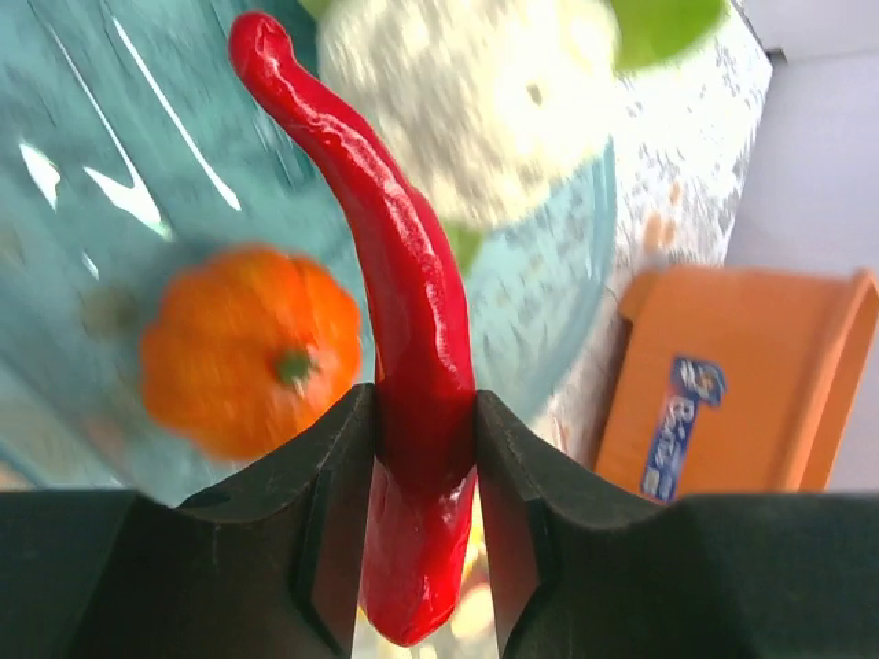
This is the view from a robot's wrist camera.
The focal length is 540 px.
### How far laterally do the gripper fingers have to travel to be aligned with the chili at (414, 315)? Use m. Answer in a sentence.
It comes to 0.002 m left.

